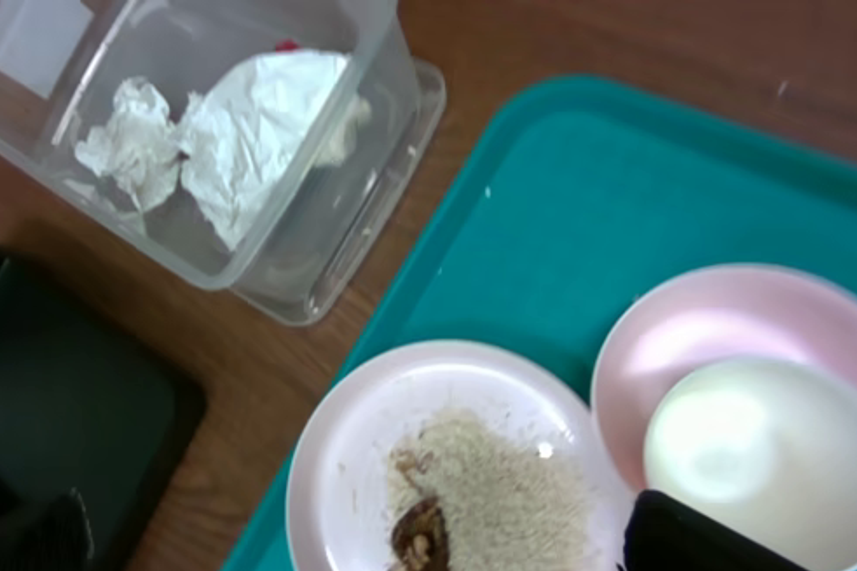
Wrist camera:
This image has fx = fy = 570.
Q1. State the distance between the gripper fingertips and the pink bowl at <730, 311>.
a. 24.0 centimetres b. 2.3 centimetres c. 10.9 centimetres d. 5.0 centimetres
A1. a. 24.0 centimetres

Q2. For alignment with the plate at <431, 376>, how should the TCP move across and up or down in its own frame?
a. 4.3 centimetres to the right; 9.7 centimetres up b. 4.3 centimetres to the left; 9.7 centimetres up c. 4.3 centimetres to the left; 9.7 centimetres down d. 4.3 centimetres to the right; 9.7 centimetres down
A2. d. 4.3 centimetres to the right; 9.7 centimetres down

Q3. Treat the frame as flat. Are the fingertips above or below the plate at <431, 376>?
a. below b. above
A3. a. below

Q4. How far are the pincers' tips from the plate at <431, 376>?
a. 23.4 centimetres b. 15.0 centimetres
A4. a. 23.4 centimetres

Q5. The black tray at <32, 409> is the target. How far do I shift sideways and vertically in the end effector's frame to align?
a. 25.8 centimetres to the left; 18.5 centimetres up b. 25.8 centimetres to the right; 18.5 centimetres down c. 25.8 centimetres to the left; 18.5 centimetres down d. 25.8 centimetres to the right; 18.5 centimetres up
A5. c. 25.8 centimetres to the left; 18.5 centimetres down

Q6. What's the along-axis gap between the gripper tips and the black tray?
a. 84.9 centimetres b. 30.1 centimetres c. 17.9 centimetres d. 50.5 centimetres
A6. b. 30.1 centimetres

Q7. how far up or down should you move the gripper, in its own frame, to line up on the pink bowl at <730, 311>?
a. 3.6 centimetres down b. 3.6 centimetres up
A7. a. 3.6 centimetres down

